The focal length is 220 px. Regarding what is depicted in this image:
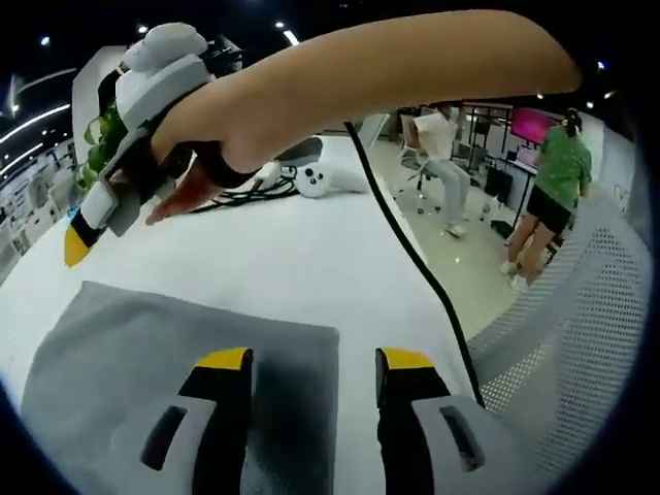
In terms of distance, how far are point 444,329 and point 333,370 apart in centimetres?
10.4

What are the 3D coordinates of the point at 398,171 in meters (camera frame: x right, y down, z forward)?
(1.421, -1.490, 3.760)

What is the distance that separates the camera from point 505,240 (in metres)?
2.03

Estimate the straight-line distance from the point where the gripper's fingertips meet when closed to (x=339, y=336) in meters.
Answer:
0.04

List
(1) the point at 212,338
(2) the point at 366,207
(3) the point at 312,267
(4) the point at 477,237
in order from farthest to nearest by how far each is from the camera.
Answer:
(4) the point at 477,237, (2) the point at 366,207, (3) the point at 312,267, (1) the point at 212,338

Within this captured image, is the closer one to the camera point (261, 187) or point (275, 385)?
point (275, 385)

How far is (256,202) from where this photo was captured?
36.2 centimetres

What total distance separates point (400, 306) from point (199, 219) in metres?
0.31

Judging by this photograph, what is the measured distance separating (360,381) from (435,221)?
251.7 centimetres

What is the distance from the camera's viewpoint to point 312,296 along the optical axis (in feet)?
0.64

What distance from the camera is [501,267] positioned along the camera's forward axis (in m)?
1.57

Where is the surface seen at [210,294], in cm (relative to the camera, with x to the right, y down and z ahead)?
(-10.7, 4.1, 18.6)

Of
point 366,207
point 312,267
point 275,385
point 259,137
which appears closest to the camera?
point 259,137

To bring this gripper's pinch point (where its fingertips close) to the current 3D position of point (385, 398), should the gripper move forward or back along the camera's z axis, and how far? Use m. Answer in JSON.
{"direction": "back", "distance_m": 0.052}

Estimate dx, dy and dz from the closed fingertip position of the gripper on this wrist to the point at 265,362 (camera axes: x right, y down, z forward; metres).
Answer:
(-0.038, 0.029, 0.013)

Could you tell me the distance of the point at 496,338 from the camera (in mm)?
122

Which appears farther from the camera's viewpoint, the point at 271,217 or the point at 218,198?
the point at 218,198

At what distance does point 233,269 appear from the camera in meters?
0.22

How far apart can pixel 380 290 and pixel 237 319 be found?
13.2 cm

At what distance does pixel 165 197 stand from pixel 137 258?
165 mm

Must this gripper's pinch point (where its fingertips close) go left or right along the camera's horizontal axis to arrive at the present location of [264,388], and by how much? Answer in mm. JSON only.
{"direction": "left", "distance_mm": 36}

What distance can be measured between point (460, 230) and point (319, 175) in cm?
219.6

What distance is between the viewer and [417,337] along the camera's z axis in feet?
0.52

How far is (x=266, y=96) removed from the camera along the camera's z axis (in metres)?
0.08

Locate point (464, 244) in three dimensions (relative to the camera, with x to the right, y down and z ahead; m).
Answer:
(1.446, -0.061, 1.899)

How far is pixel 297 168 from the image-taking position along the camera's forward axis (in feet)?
1.66
